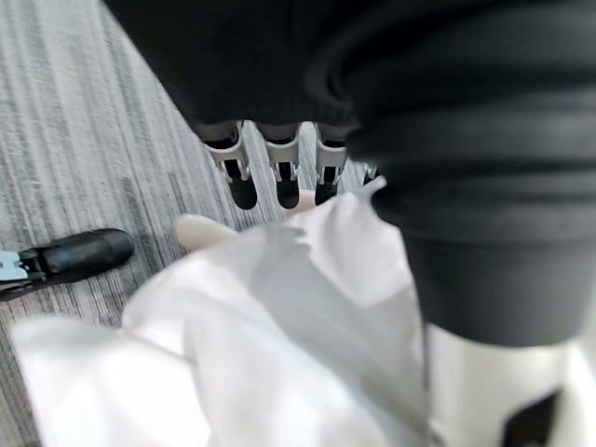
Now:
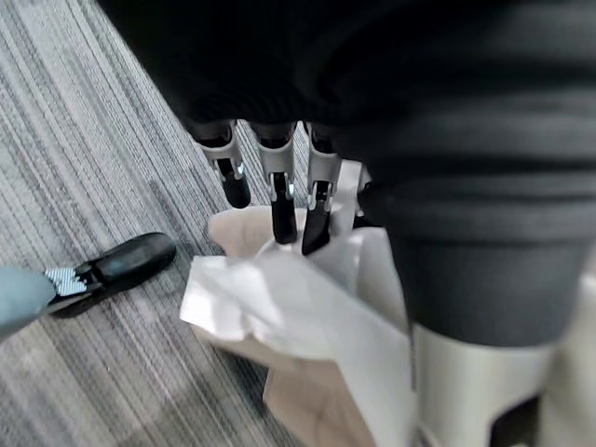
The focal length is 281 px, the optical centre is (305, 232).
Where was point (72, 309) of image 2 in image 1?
[6, 293]
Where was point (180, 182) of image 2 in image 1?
[155, 184]
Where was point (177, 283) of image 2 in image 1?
[127, 285]
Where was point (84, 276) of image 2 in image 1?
[27, 262]
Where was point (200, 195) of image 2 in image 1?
[173, 200]
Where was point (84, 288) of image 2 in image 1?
[25, 275]
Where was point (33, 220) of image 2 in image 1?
out of view
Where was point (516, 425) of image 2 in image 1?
on the gripper
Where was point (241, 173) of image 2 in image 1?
moved
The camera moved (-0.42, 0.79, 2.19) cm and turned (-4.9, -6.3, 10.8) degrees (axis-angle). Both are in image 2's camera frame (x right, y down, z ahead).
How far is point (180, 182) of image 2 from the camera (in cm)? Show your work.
In image 1: (155, 184)
Lens distortion: small
Corrected for the turn = (155, 184) rotated by (4.9, 6.3, -10.8) degrees = (183, 187)
Parallax in y = 187 - 182 = 5 px, too small to triangulate
Depth: about 51.1 cm
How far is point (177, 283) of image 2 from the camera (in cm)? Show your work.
In image 1: (127, 285)
Lens distortion: small
Corrected for the turn = (127, 285) rotated by (4.9, 6.3, -10.8) degrees = (180, 285)
Parallax in x = 180 - 177 = 3 px, too small to triangulate
Depth: about 50.5 cm
